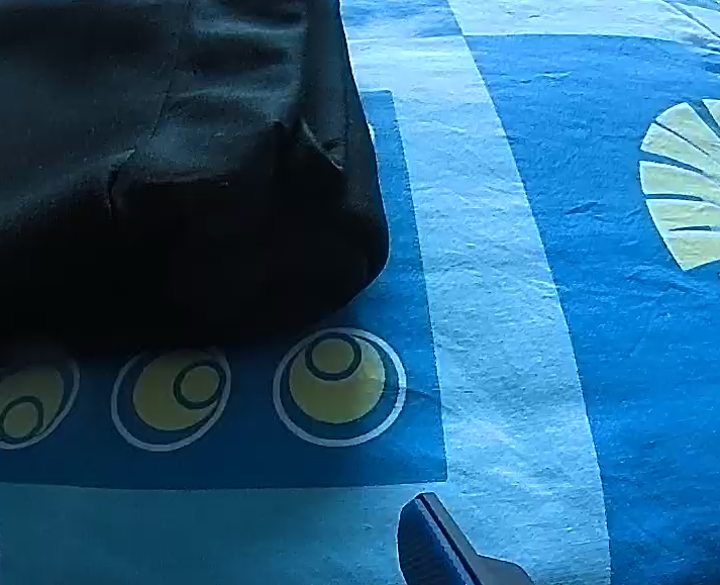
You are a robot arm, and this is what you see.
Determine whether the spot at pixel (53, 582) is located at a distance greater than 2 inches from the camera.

Yep

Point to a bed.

(647, 476)

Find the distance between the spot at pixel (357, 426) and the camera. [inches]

6.1

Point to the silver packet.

No silver packet in view

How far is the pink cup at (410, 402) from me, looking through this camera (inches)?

Pink cup not found

